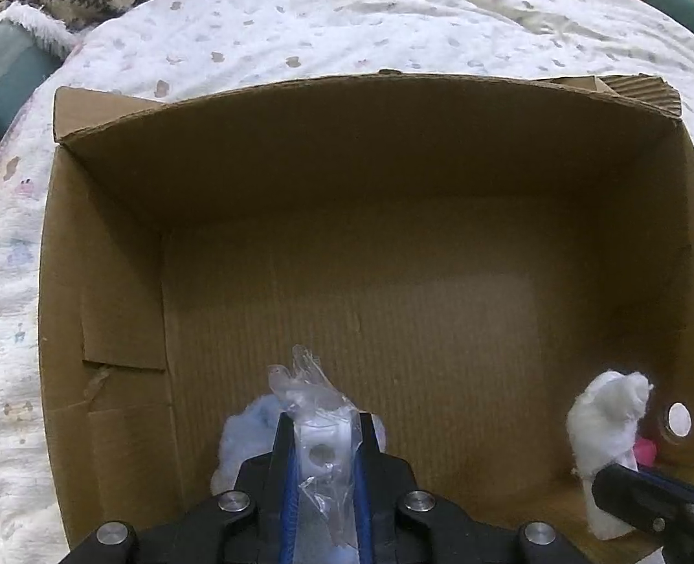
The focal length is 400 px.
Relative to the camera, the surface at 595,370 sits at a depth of 206 millimetres.
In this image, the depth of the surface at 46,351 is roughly 99 millimetres.
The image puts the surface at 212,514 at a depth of 69 millimetres.
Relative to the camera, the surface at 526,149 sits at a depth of 173 millimetres.
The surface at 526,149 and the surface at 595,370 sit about 137 millimetres from each other.
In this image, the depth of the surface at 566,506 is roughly 166 millimetres.
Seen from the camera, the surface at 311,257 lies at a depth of 214 millimetres.
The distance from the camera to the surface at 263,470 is 89 millimetres.
